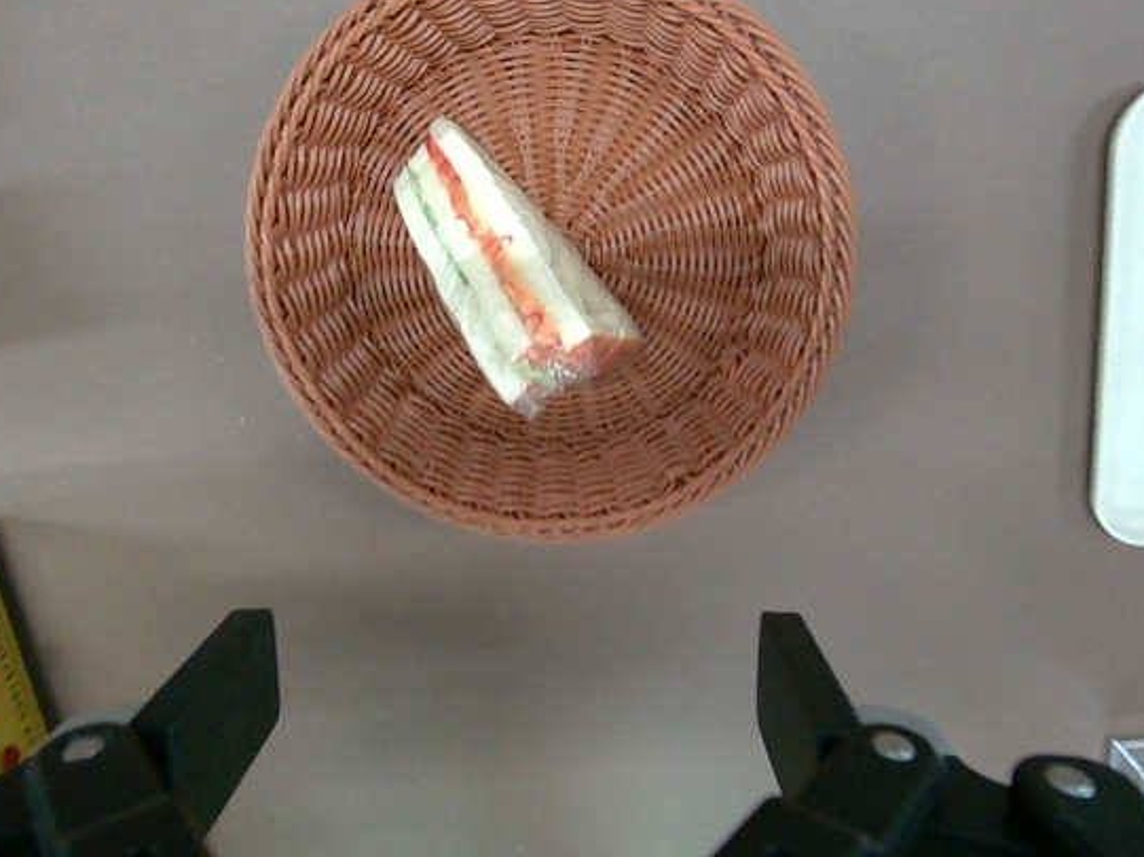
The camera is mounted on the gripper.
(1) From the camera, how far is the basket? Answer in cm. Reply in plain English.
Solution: The distance between the camera and the basket comes out to 39.0 cm.
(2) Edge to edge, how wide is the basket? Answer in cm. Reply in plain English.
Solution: Edge to edge, the basket spans 28.9 cm.
